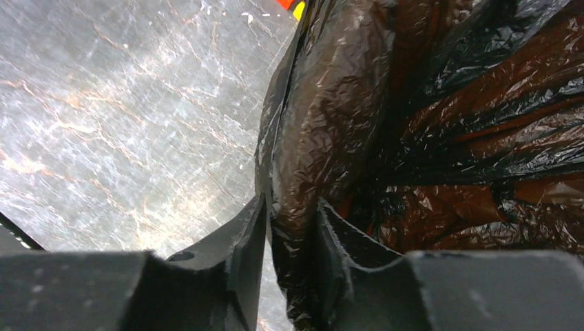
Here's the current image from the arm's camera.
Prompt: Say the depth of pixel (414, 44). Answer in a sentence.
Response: Measured from the camera, pixel (414, 44) is 4.6 inches away.

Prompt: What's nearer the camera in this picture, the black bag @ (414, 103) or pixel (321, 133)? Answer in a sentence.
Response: In the depth comparison of the black bag @ (414, 103) and pixel (321, 133), the closer one is pixel (321, 133).

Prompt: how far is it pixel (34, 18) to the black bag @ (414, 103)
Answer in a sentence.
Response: The segment joining pixel (34, 18) and the black bag @ (414, 103) has a length of 13.7 inches.

